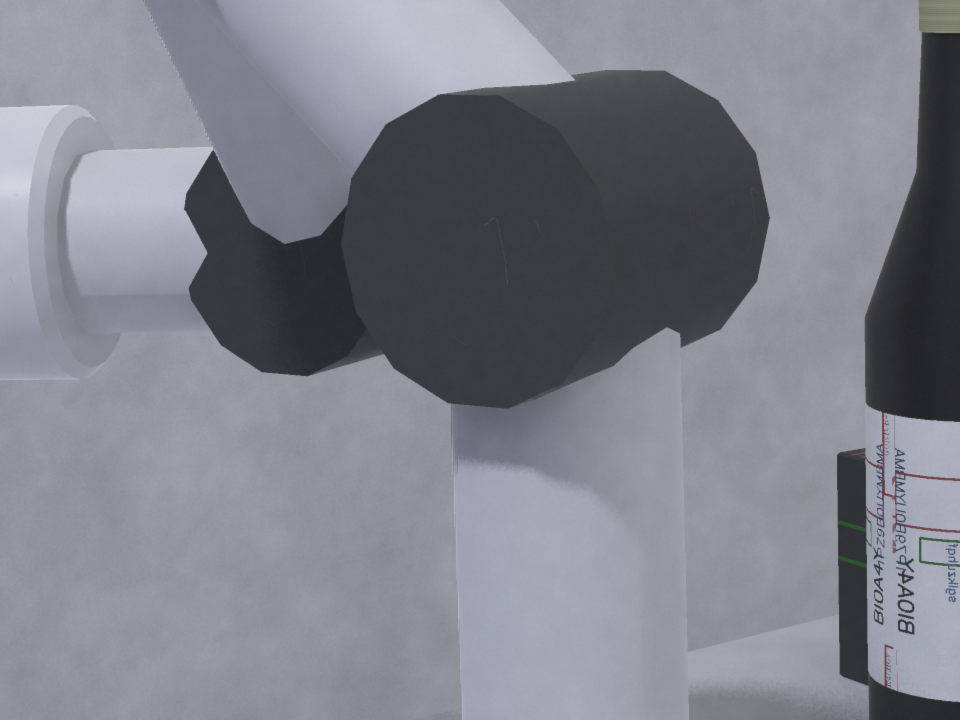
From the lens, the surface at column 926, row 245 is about six hundred eighty-eight millimetres away.
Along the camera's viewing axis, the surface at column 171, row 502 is one thousand one hundred ten millimetres out.
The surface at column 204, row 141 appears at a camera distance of one thousand ninety-nine millimetres.
